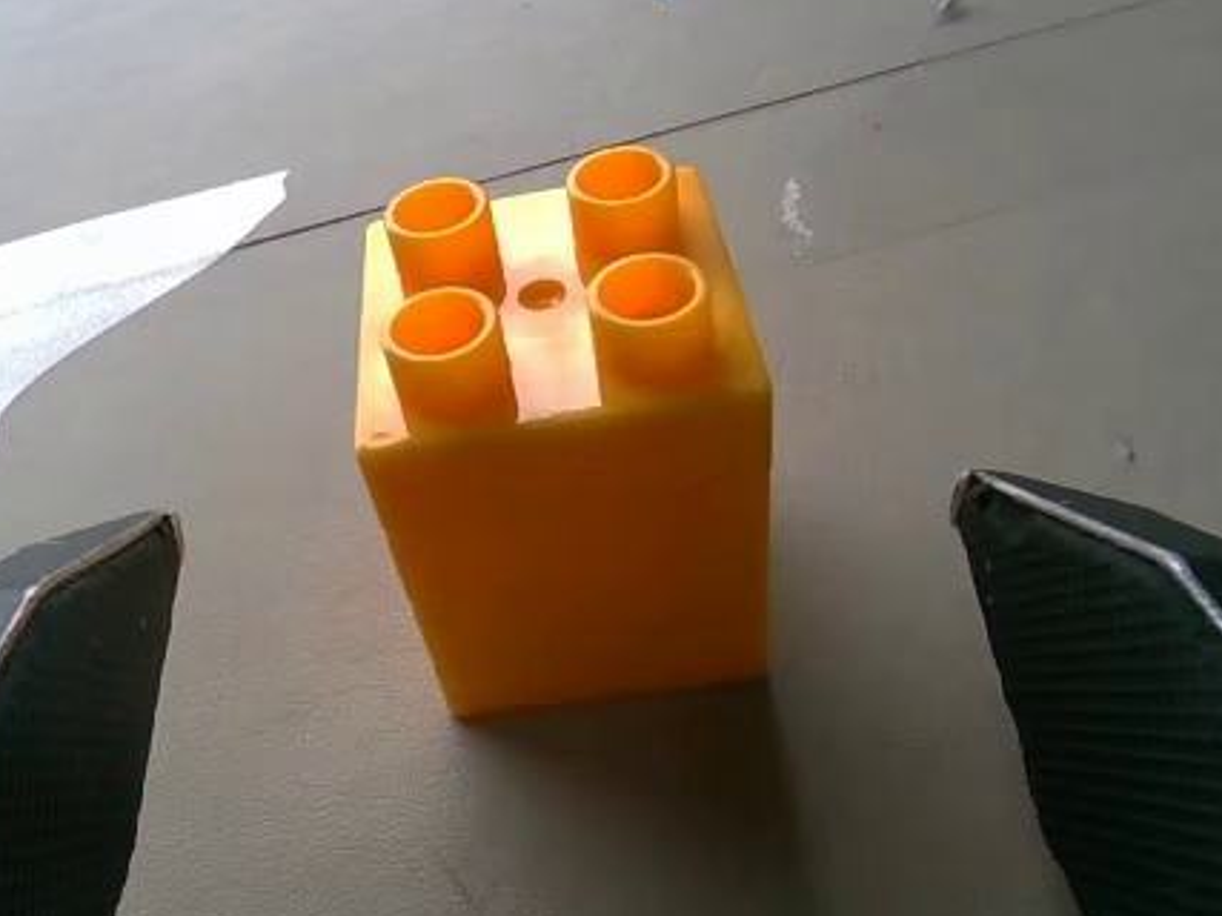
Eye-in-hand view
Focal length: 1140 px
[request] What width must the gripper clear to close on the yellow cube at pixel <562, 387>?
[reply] 32 millimeters
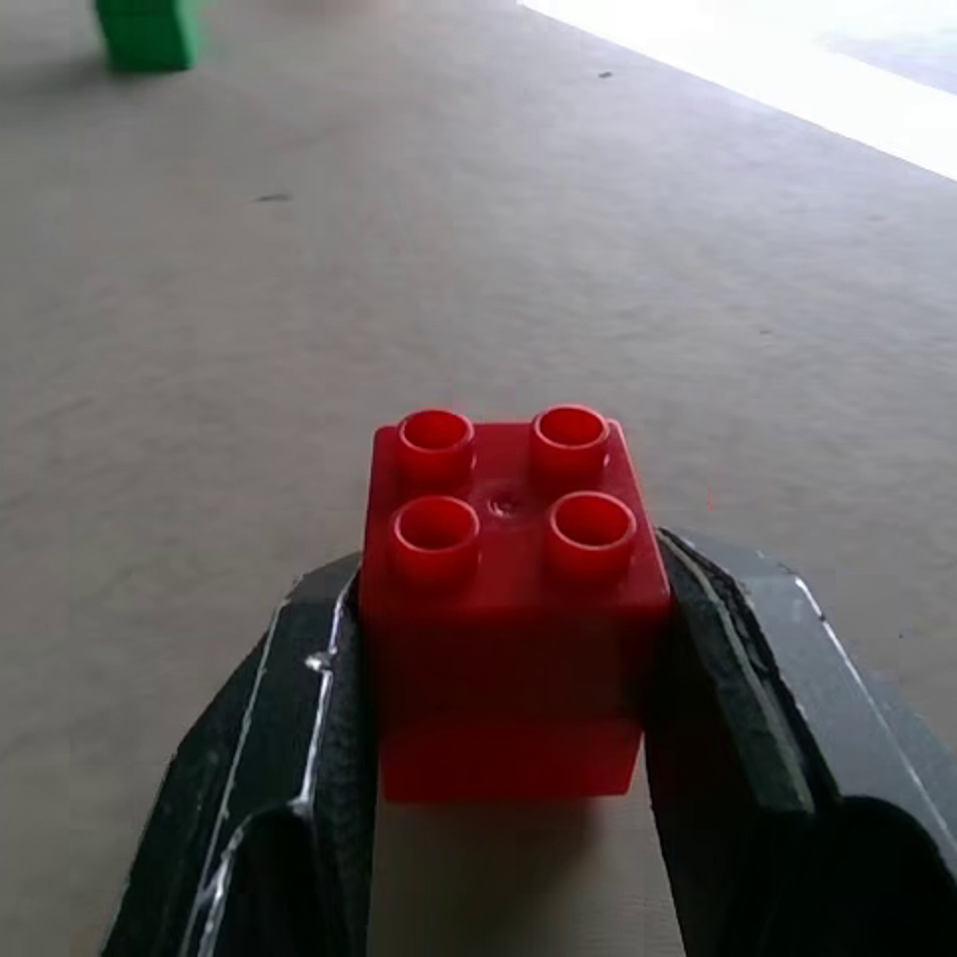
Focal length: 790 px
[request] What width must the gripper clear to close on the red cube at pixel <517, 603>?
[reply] 30 millimeters
